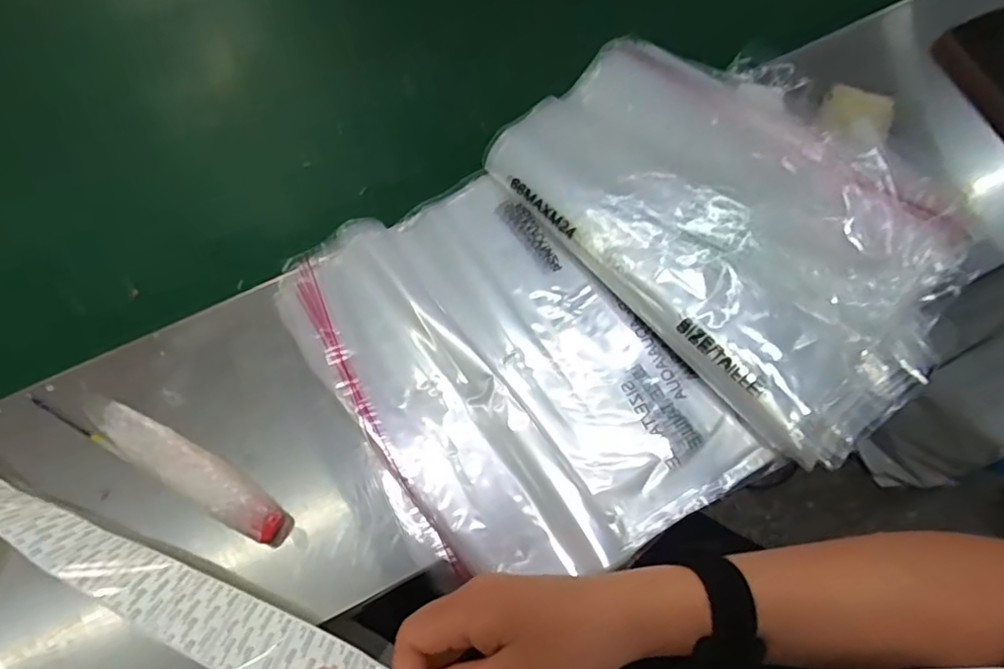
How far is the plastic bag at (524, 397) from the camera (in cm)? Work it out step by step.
Endpoints: (338, 230), (649, 542)
True size ≈ 30.4 cm
Size in the image = sqrt((649 - 338)^2 + (542 - 230)^2) = 441 px
Focal length ≈ 620 px
Depth = focal length * true size / size in the image = 620 * 30.4 / 441 = 42.7 cm
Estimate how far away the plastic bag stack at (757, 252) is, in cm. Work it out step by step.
Endpoints: (591, 62), (923, 385)
True size ≈ 33.0 cm
Size in the image = sqrt((923 - 591)^2 + (385 - 62)^2) = 463 px
Depth = focal length * true size / size in the image = 620 * 33.0 / 463 = 44.2 cm
